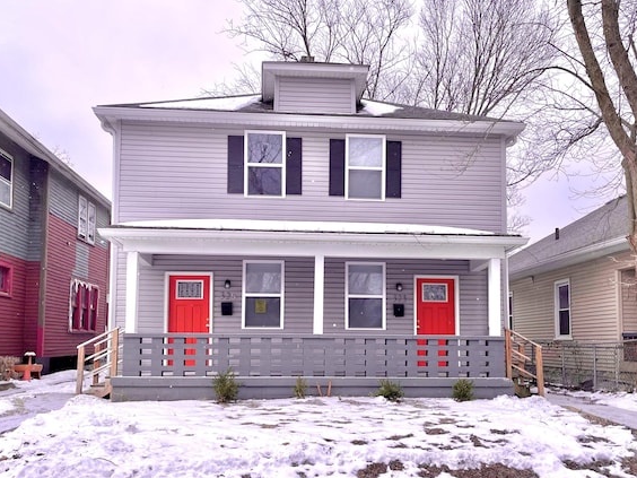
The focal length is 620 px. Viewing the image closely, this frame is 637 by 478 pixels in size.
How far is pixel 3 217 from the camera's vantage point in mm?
14206

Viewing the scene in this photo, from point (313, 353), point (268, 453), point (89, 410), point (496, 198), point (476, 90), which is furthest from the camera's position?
point (476, 90)

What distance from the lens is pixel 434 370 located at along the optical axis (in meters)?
10.2

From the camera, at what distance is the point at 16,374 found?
13.7 m

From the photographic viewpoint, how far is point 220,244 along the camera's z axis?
34.8 feet

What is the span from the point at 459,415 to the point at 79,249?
1433 cm

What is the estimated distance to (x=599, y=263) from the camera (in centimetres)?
1349

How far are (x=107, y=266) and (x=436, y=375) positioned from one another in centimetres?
1554

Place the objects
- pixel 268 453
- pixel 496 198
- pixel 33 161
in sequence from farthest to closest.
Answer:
pixel 33 161 → pixel 496 198 → pixel 268 453

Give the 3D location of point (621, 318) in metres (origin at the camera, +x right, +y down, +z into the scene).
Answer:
(6.21, 1.62, 12.45)

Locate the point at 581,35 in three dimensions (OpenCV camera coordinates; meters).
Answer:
(4.62, -3.57, 10.75)

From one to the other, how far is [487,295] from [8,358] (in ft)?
33.5

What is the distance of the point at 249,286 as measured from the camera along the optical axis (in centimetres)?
1182

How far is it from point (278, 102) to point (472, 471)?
889 centimetres

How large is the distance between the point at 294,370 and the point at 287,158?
14.1 feet

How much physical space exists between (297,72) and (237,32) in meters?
13.6

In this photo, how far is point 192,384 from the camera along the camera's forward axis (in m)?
9.61

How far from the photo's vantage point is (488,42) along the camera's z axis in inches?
951

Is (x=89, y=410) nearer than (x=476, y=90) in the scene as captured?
Yes

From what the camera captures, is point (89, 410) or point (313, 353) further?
point (313, 353)

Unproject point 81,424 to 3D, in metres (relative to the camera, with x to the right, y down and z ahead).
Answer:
(-2.42, 1.90, 6.34)

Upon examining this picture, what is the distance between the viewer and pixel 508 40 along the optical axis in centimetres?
2369

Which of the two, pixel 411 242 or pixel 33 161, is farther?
pixel 33 161
